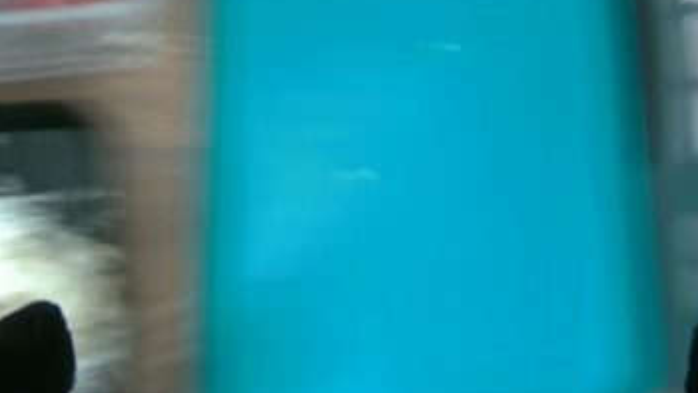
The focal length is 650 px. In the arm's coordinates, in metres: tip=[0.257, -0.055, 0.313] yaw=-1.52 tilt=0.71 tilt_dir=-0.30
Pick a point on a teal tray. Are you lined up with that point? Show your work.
Teal tray: pixel (431, 296)
Spot straight below the gripper: (235, 265)
Gap right in the picture ≈ 0.129 m
Gap up in the picture ≈ -0.020 m
Picture right, in the arm's axes = (cos(yaw), sin(yaw)) = (cos(-1.52), sin(-1.52)) = (0.051, -0.999)
Picture up, in the arm's axes = (-sin(yaw), cos(yaw)) = (0.999, 0.051)
Move = gap right × picture right + gap up × picture up = 0.129 × (0.051, -0.999) + (-0.020) × (0.999, 0.051) = (-0.013, -0.130) m
Target = tip + move = (0.257, -0.055) + (-0.013, -0.130) = (0.244, -0.185) m
Distance to move = √((-0.013)² + (-0.130)²) = 0.131 m
Lined up (within 0.02 m)? 0.131 ≥ 0.02, so no
